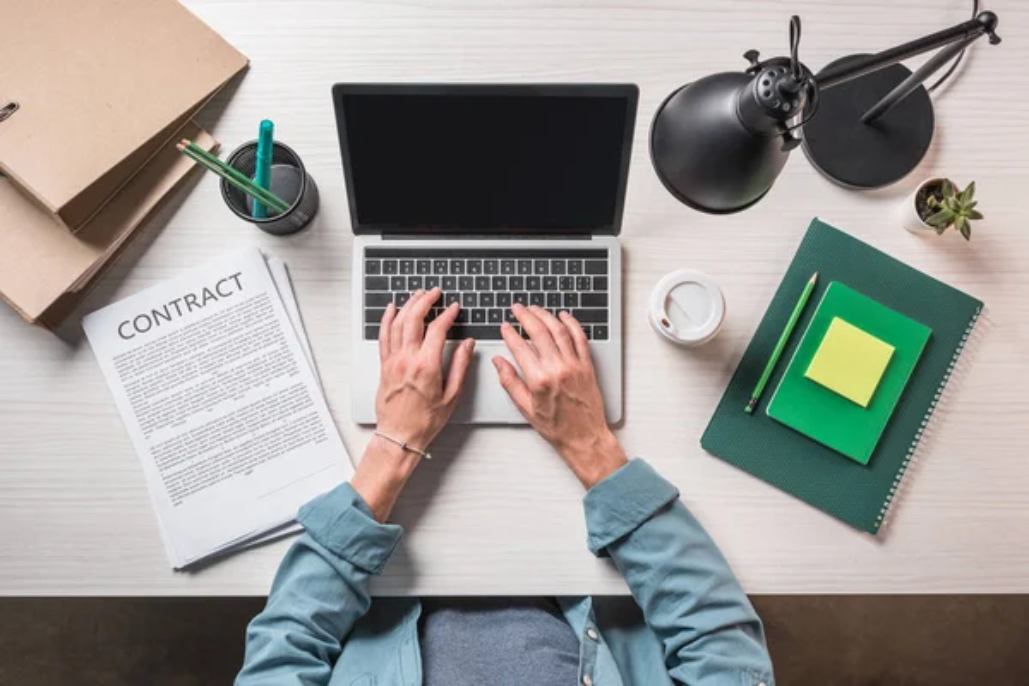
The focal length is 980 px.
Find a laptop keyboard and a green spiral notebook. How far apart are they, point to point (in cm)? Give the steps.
Laptop keyboard: at (491, 287), depth ≈ 107.3 cm
Green spiral notebook: at (906, 415), depth ≈ 108.1 cm
Offset across the image ≈ 48.1 cm
Depth offset = 108.1 - 107.3 = 0.8 cm
Distance = sqrt(offset across the image^2 + depth offset^2) = sqrt(48.1^2 + 0.8^2) = 48.1 cm
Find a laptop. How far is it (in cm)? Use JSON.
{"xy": [487, 218], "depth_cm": 105.7}
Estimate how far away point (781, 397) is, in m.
1.078
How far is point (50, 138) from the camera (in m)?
1.029
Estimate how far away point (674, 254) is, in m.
1.102
